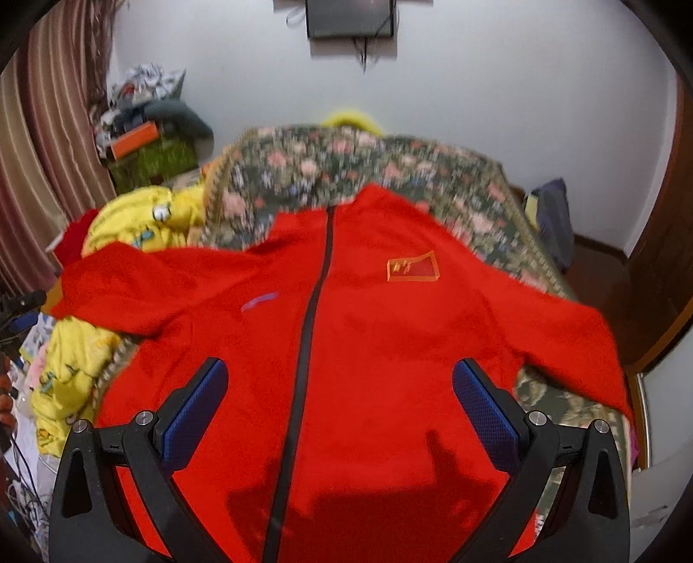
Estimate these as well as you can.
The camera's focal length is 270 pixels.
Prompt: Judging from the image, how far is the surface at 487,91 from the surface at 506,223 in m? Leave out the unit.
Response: 0.973

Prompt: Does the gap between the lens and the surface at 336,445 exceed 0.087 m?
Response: Yes

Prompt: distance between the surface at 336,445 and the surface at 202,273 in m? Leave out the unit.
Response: 0.369

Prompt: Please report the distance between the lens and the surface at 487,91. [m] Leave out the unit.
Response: 0.874

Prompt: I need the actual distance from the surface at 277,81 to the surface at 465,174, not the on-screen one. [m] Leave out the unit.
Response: 1.150

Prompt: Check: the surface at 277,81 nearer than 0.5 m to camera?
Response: No

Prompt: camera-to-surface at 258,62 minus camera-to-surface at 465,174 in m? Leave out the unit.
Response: 0.473

